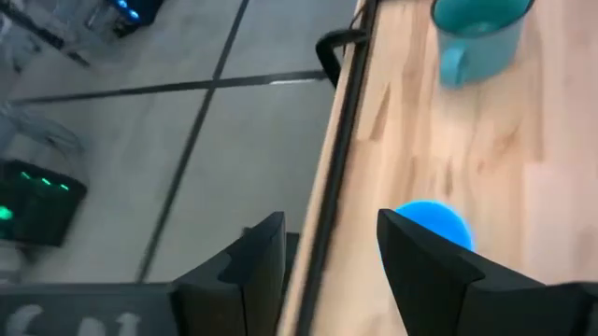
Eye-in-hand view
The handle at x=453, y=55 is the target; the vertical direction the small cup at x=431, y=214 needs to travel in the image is up.
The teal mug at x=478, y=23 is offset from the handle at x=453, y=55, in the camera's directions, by 4.3cm right, 5.0cm up and 1.8cm forward.
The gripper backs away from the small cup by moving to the left.
